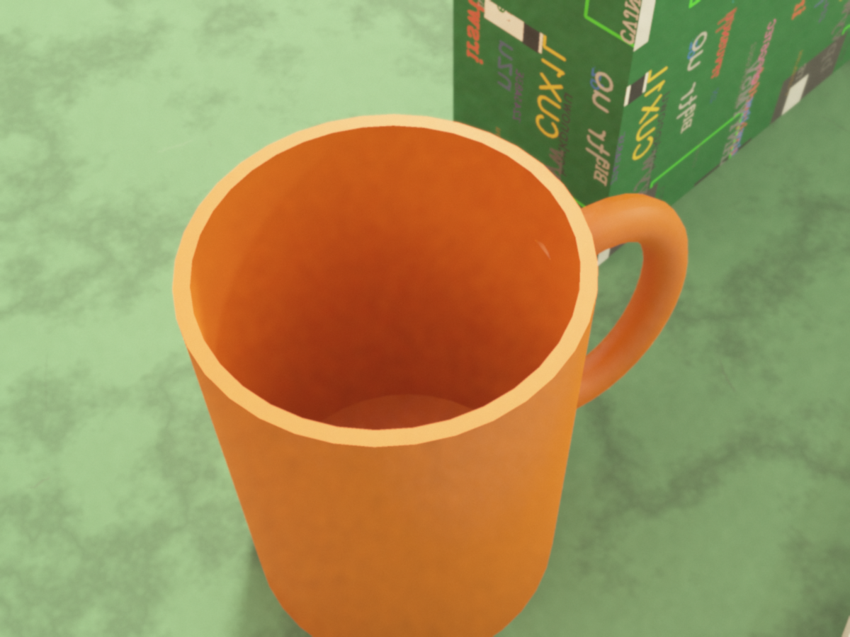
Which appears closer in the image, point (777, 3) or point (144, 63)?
point (777, 3)

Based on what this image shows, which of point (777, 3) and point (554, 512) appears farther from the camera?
point (777, 3)

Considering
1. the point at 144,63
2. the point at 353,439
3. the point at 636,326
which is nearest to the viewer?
the point at 353,439

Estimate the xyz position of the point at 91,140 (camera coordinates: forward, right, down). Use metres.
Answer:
(0.361, -0.111, -0.059)

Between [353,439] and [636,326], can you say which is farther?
[636,326]

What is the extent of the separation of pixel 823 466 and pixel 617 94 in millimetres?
111

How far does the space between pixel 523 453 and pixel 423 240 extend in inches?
2.66

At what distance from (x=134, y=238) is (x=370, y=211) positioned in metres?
0.127

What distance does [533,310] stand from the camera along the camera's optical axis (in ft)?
0.773

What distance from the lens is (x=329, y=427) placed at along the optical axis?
17.4 cm

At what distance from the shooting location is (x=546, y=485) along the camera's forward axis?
8.49 inches

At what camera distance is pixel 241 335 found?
0.232m

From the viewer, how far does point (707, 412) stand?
0.965 feet

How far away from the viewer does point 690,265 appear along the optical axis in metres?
0.324

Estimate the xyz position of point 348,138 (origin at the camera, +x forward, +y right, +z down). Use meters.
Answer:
(0.216, -0.015, -0.036)

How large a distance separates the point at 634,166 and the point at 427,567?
138 millimetres

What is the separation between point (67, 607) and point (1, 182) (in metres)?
0.151

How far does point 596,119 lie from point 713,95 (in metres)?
0.047

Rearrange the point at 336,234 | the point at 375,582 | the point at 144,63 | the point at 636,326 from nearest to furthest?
the point at 375,582 < the point at 336,234 < the point at 636,326 < the point at 144,63

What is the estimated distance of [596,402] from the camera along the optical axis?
29.7 centimetres

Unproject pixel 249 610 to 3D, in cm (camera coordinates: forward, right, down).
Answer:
(26.4, -4.3, 7.1)

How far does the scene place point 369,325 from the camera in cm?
26.7

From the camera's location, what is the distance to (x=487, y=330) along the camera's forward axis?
25.8 centimetres
